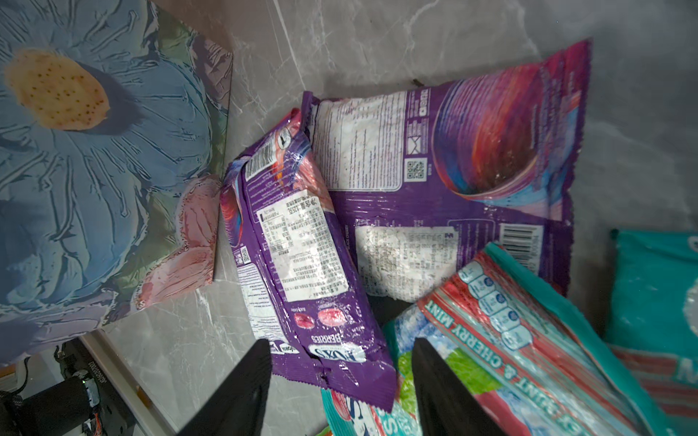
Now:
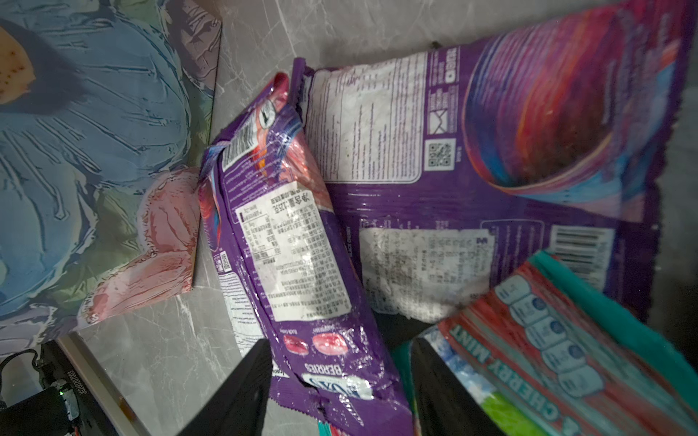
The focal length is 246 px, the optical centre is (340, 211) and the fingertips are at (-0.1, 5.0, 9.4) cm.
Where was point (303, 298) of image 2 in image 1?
[310, 281]
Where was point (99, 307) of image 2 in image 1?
[145, 295]
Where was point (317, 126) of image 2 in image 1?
[322, 146]
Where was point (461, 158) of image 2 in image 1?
[432, 172]
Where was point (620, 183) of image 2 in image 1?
[545, 192]
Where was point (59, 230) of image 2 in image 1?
[123, 225]
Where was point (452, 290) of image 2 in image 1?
[427, 274]
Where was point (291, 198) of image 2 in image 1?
[302, 202]
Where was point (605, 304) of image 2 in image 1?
[533, 280]
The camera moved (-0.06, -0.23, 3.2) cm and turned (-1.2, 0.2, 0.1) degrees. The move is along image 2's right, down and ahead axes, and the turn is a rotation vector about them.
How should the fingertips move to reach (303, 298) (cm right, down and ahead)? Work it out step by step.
In image 1: (310, 281)
Lens distortion: small
With the camera's turn undone = (310, 281) rotated by (1.2, -0.2, -0.1) degrees = (309, 276)
Shift in y = 276 − 298 = -22 px
Pixels from centre = 276 − 211 = 65 px
Depth = (focal length × move down − pixels from centre × move ahead) ÷ shift = (246 × (-0.23) − 65 × 3.2) ÷ (-22) = (-56.58 − 208) ÷ (-22) = -264.58 ÷ (-22) = 12.0 cm
Right of the camera ≈ -1.8 cm
Down from the camera ≈ 4.0 cm
From the fingertips = (right, down, depth) − fingertips = (-1.8, 4.0, 12.0) − (-0.1, 5.0, 9.4) = (-1.7, -1.0, 2.6) cm
Between the fingers? no
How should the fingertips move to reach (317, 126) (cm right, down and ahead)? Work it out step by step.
In image 1: (322, 146)
Lens distortion: small
With the camera's turn undone = (322, 146) rotated by (1.2, -0.2, -0.1) degrees = (321, 140)
Shift in y = 140 − 126 = 14 px
Pixels from centre = 140 − 211 = -71 px
Depth = (focal length × move down − pixels from centre × move ahead) ÷ shift = (246 × (-0.23) − (-71) × 3.2) ÷ 14 = (-56.58 − (-227.2)) ÷ 14 = 170.62 ÷ 14 = 12.2 cm
Right of the camera ≈ -1.1 cm
Down from the camera ≈ -3.9 cm
From the fingertips = (right, down, depth) − fingertips = (-1.1, -3.9, 12.2) − (-0.1, 5.0, 9.4) = (-1.0, -8.9, 2.8) cm
Between the fingers? no
